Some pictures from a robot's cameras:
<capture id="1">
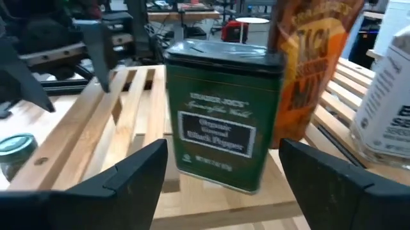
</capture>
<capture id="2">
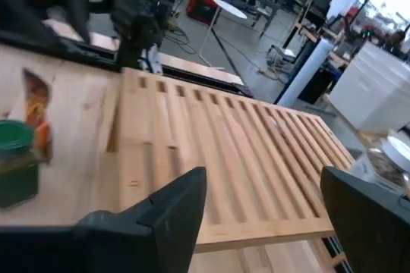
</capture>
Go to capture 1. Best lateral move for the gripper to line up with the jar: left.
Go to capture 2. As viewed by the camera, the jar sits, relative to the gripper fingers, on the left.
